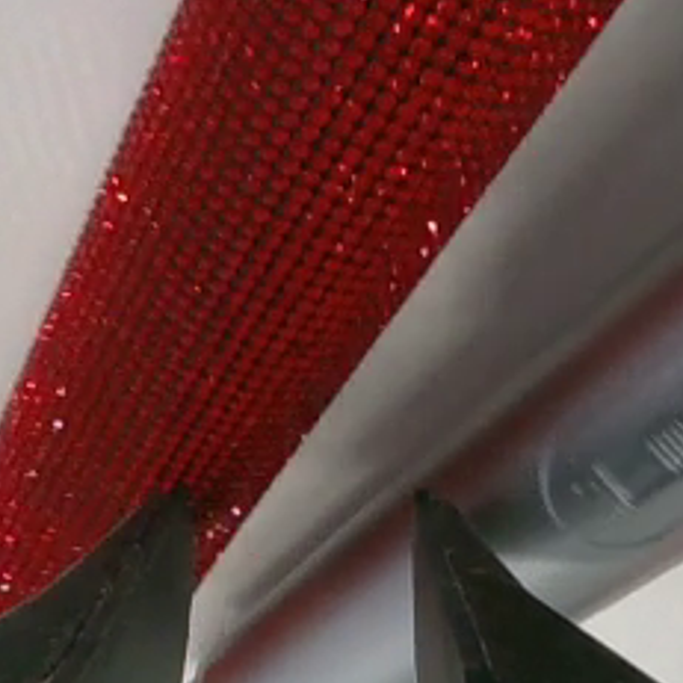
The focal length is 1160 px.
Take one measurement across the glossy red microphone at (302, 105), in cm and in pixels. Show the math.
Actual size ≈ 3.9 cm
Endpoints: (178, 16), (459, 218)
Size in the image = √((459 - 178)² + (218 - 16)²) = 346 px
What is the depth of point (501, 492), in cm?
14.8
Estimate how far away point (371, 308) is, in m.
0.144
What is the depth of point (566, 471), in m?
0.141
